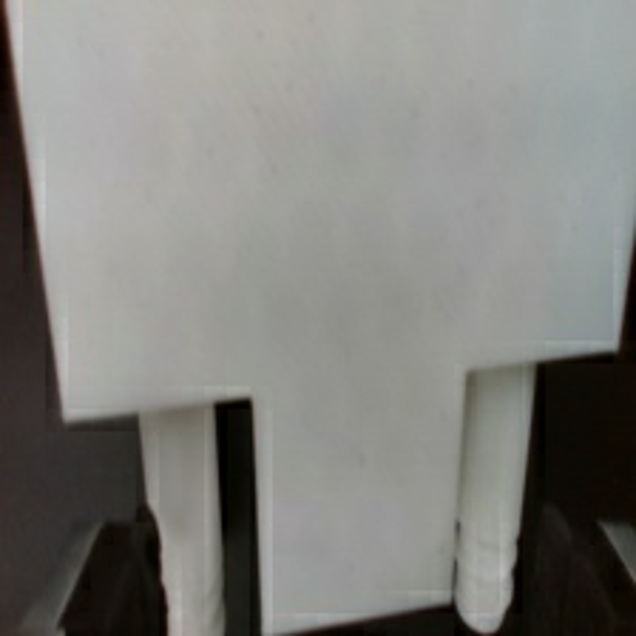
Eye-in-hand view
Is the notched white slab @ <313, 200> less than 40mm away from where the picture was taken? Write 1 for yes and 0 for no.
0
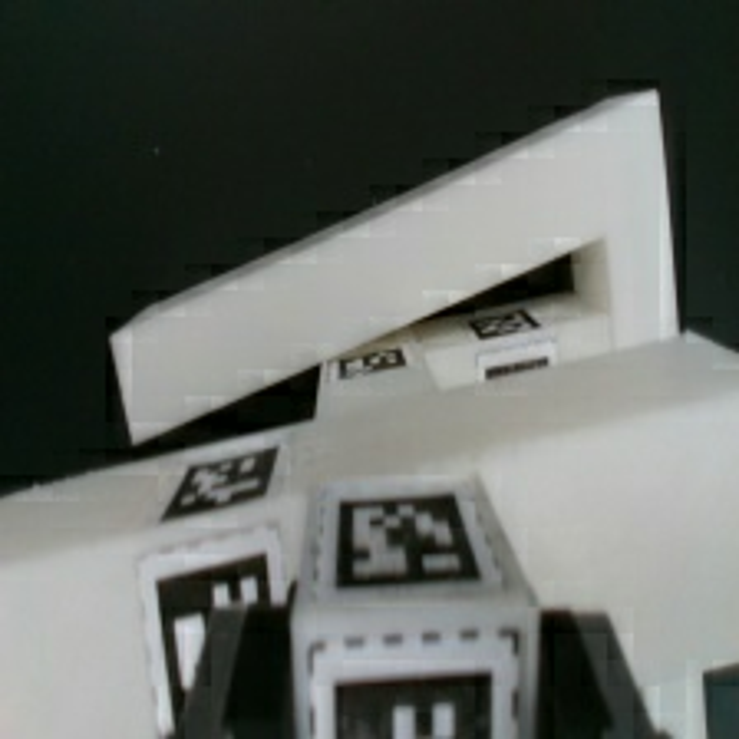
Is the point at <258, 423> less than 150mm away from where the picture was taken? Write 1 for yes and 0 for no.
0
